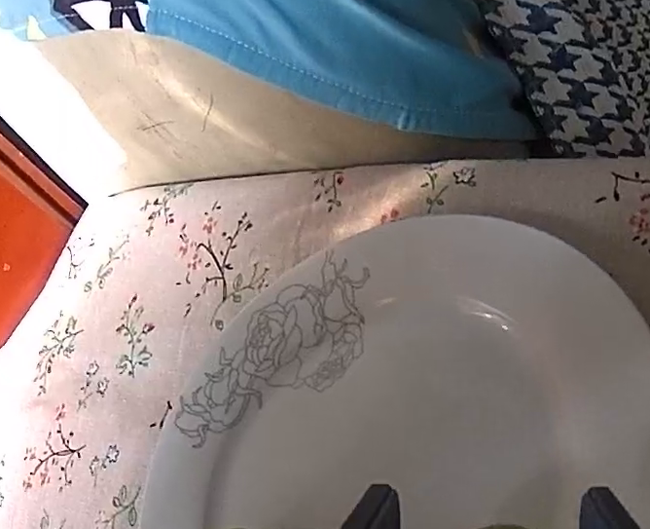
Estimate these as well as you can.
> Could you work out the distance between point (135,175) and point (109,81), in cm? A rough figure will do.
9 centimeters
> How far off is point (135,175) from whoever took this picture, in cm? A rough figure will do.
45 centimeters
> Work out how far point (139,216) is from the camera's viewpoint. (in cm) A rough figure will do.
43 centimeters
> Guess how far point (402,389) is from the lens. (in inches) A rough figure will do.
10 inches
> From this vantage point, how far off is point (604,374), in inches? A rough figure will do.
8 inches
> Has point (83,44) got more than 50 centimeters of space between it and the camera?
No
